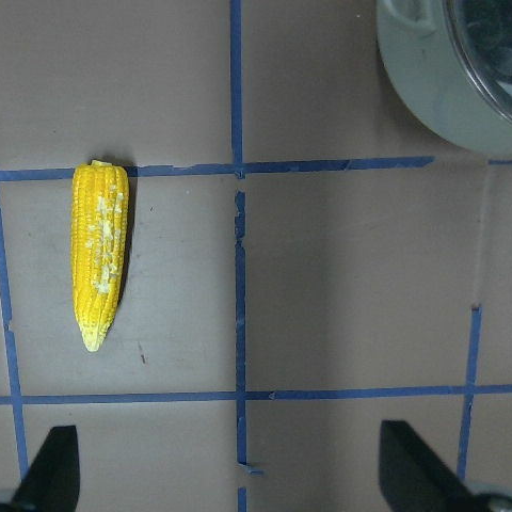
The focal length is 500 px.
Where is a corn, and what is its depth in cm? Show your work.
Pixel: (99, 184)
Edges: (94, 351), (101, 162)
Apparent span = sqrt((101 - 94)^2 + (351 - 162)^2) = 189 px
Actual span: about 17.4 cm
Depth = focal length * actual span / apparent span = 500 * 17.4 / 189 = 46.0 cm
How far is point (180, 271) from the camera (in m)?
0.491
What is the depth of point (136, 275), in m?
0.492
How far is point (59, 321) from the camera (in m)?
0.504
